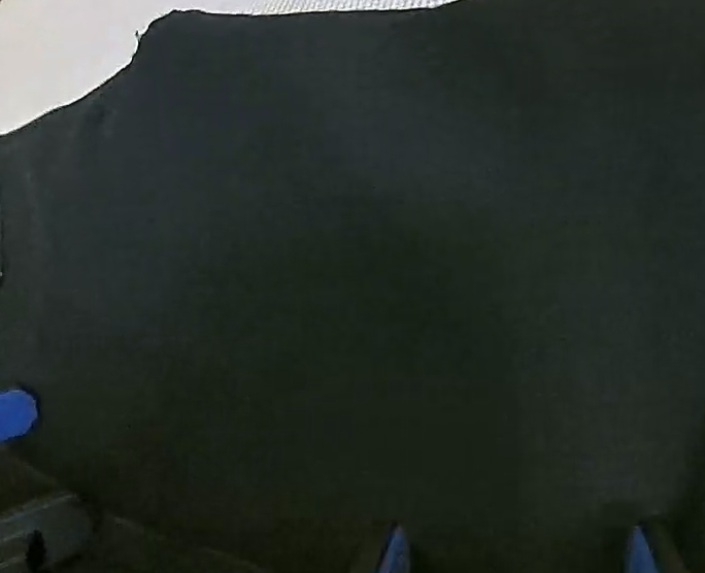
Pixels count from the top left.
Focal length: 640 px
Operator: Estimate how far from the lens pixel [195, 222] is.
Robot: 193 mm
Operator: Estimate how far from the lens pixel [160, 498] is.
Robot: 155 mm
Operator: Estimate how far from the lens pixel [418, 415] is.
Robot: 134 mm
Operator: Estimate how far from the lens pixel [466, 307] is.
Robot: 141 mm
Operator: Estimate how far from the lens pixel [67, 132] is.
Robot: 264 mm
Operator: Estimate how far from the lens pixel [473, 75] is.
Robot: 173 mm
